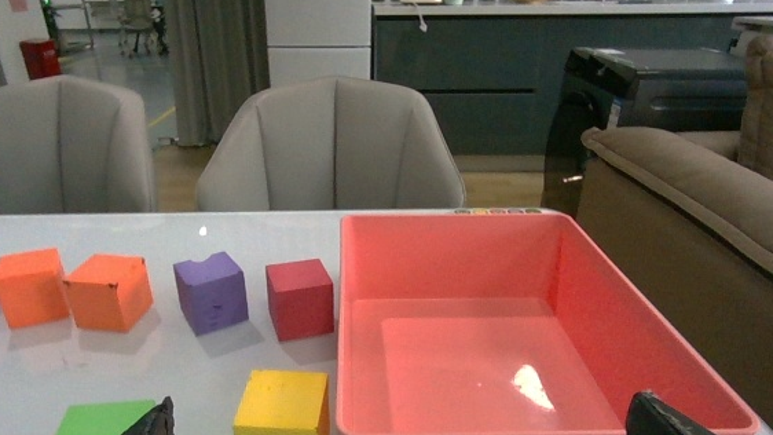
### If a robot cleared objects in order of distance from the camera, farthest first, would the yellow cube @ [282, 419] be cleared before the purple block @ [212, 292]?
no

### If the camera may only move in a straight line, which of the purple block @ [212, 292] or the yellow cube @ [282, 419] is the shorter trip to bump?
the yellow cube

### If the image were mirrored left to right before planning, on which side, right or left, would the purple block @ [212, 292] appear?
right

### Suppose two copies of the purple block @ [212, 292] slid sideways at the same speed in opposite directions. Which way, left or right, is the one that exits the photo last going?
right

